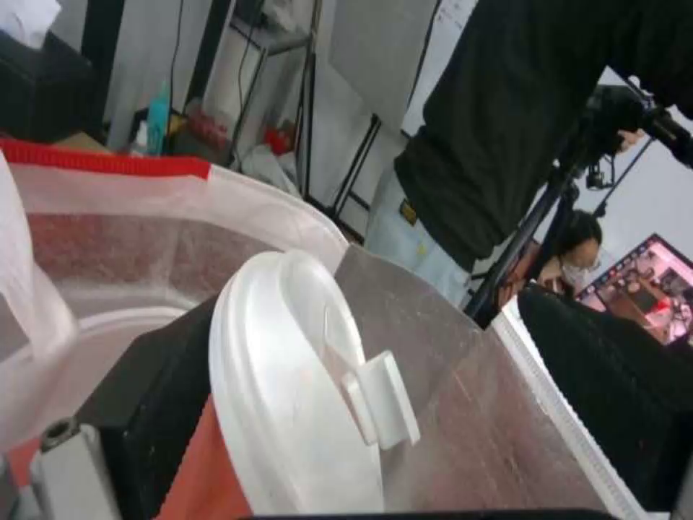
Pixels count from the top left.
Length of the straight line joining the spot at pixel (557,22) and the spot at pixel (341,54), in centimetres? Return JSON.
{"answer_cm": 111.1}

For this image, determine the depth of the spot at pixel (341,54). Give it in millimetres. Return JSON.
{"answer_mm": 1621}

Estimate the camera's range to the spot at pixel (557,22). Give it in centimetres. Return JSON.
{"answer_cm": 67.0}

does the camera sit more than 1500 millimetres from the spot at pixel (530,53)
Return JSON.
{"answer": false}

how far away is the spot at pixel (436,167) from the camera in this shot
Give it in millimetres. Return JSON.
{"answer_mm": 842}

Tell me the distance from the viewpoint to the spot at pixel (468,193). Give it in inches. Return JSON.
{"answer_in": 31.8}

